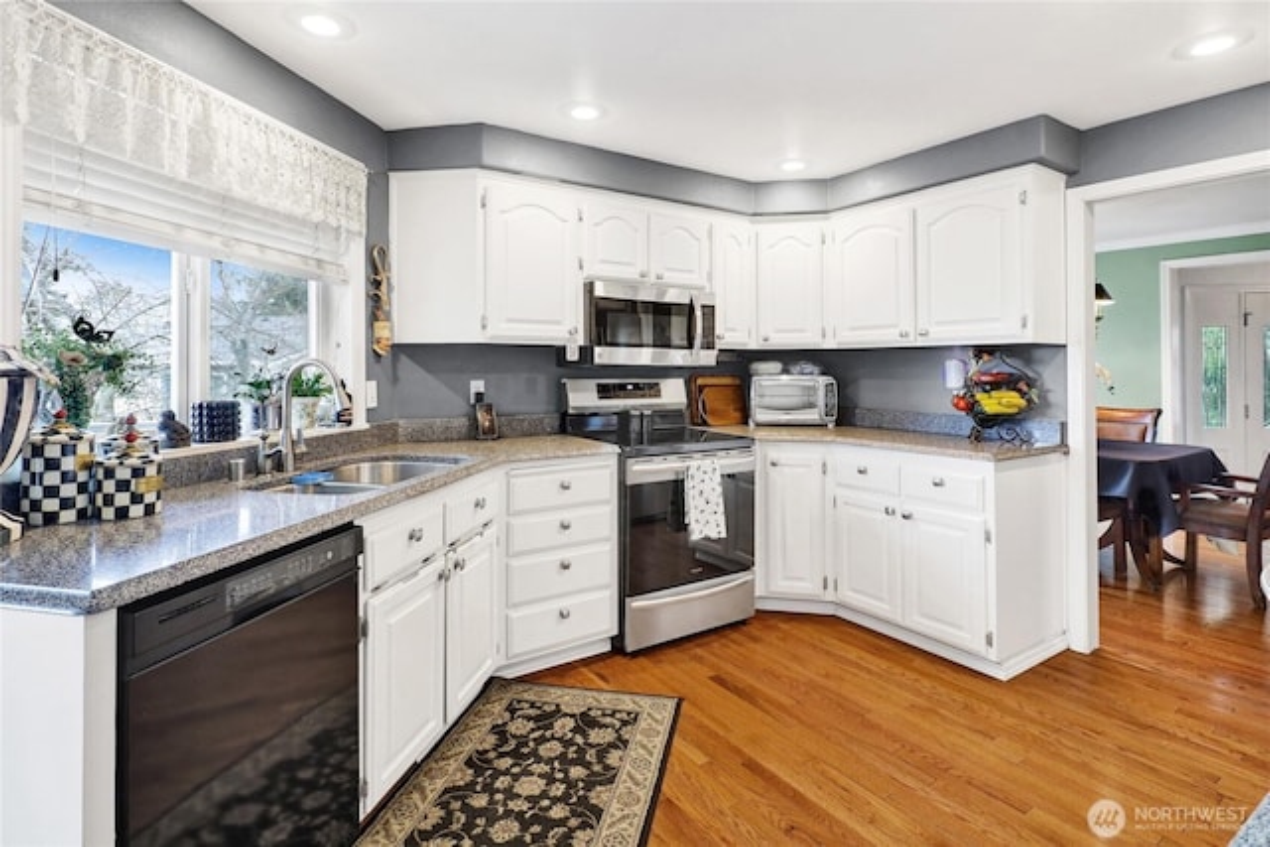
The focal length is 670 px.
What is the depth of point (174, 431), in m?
1.975
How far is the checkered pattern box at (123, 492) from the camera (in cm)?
151.0
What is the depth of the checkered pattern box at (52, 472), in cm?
145.9
